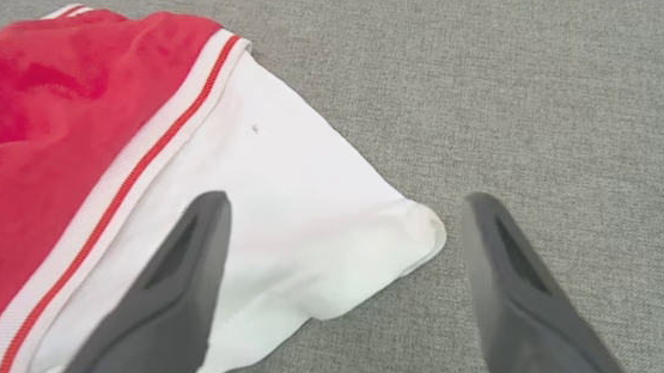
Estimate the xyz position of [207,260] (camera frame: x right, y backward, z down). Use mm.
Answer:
(-19, -91, 11)

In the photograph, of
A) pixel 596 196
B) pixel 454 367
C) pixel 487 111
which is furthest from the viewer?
pixel 487 111

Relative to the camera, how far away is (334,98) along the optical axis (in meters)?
0.238

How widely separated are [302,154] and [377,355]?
74 mm

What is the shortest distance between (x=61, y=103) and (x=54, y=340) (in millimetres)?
81

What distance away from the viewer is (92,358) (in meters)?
0.073

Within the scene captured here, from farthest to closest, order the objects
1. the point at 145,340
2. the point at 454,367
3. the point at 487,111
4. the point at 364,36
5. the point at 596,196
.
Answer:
1. the point at 364,36
2. the point at 487,111
3. the point at 596,196
4. the point at 454,367
5. the point at 145,340

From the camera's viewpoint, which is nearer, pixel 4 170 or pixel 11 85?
pixel 4 170

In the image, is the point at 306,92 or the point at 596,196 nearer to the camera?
the point at 596,196

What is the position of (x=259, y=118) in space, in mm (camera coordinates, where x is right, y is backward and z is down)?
(-27, -222, -26)

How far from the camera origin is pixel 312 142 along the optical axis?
8.50 inches

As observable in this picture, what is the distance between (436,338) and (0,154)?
0.488 ft

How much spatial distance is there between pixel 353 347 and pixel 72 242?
9.7 cm

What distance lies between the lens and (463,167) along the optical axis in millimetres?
216

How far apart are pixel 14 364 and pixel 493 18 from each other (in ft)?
0.735

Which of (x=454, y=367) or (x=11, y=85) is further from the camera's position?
(x=11, y=85)

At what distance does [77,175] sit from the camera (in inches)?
7.85

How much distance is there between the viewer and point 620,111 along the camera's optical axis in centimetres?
22.5

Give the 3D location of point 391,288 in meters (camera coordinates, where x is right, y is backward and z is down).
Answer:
(0.020, -0.196, 0.033)

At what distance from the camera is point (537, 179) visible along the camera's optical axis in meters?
0.211

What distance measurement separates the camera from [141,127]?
212 mm

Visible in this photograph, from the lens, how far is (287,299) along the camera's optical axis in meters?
0.189
